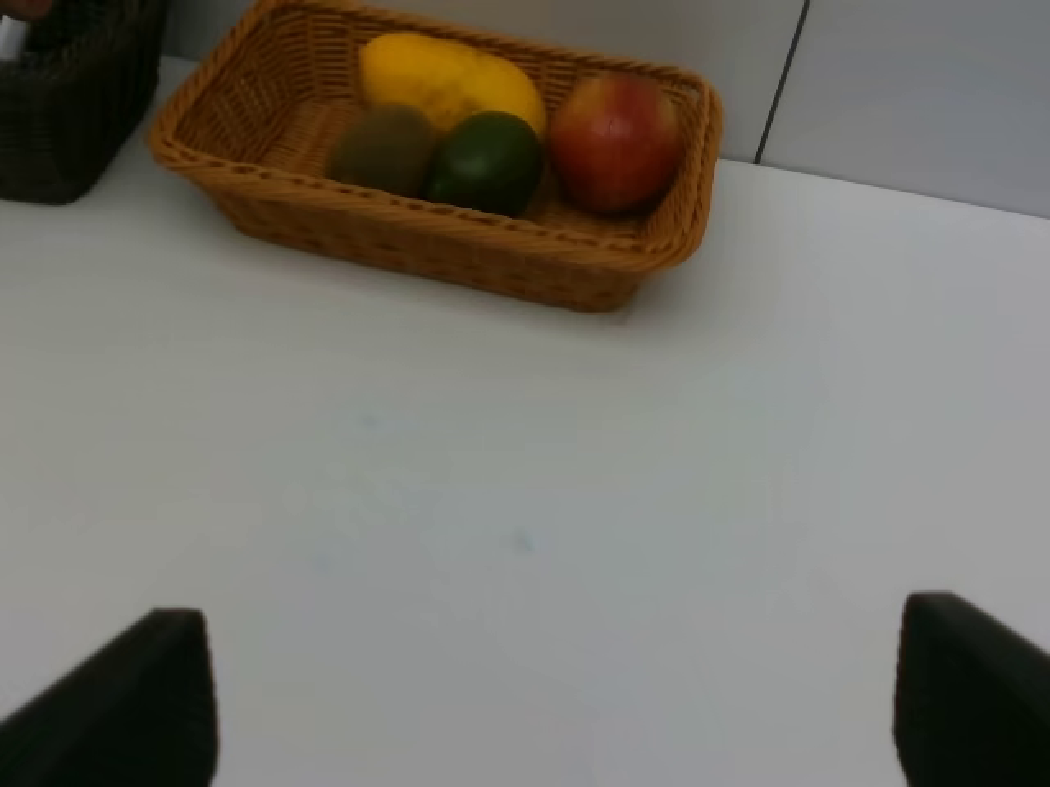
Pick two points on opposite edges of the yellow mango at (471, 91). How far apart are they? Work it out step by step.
Actual span ~ 11.7 cm
Edge pixels: (360, 68), (543, 106)
Span in pixels = sqrt((543 - 360)**2 + (106 - 68)**2) = 187 px
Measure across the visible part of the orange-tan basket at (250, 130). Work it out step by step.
Actual span ~ 30.1 cm
Edge pixels: (175, 95), (709, 206)
Span in pixels = sqrt((709 - 175)**2 + (206 - 95)**2) = 545 px
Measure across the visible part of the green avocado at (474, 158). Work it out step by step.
Actual span ~ 6.1 cm
Edge pixels: (437, 151), (542, 171)
Span in pixels = sqrt((542 - 437)**2 + (171 - 151)**2) = 107 px
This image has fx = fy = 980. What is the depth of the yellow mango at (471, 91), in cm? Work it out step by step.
Distance from the camera = focal length * actual span / span in pixels = 980 * 11.7 / 187 = 61.3 cm
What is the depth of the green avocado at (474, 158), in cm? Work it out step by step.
Distance from the camera = focal length * actual span / span in pixels = 980 * 6.1 / 107 = 55.9 cm
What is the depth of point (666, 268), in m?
0.50
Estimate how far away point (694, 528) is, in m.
0.47
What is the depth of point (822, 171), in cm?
67.8
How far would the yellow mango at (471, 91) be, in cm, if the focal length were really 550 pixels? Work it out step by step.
Distance from the camera = focal length * actual span / span in pixels = 550 * 11.7 / 187 = 34.4 cm
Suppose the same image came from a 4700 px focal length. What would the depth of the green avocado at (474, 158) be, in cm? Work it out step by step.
Distance from the camera = focal length * actual span / span in pixels = 4700 * 6.1 / 107 = 267.9 cm
